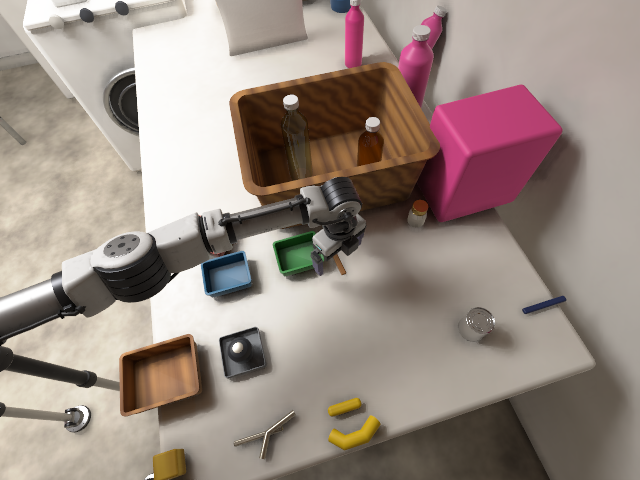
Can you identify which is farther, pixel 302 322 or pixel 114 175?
pixel 114 175

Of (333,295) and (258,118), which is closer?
(333,295)

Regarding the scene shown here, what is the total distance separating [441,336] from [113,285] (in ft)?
2.14

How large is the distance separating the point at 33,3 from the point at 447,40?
1.55 m

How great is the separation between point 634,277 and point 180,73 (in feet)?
4.75

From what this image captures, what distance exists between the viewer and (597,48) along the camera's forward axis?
698 millimetres

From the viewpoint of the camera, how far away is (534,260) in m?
1.05

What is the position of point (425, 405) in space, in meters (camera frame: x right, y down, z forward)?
(0.215, 0.337, 0.741)

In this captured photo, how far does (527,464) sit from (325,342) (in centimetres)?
106.7

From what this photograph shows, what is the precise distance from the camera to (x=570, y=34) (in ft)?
2.44

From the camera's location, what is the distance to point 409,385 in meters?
0.76

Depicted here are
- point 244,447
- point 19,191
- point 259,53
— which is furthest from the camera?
point 19,191

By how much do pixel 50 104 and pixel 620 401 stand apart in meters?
3.23

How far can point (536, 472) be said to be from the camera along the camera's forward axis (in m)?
1.30

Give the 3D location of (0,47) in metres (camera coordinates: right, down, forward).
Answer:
(-2.220, -1.337, 2.528)

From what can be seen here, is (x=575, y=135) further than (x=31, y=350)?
No

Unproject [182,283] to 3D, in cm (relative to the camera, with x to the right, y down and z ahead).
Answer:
(-34.0, 10.8, 90.1)

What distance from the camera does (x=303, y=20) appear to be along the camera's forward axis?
1307mm

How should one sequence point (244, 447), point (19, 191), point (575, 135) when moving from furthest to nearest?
point (19, 191) > point (575, 135) > point (244, 447)

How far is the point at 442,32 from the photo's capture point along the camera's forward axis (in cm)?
117.8

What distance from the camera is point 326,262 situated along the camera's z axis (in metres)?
0.91

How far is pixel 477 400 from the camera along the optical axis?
0.74 m

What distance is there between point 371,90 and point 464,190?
397 millimetres
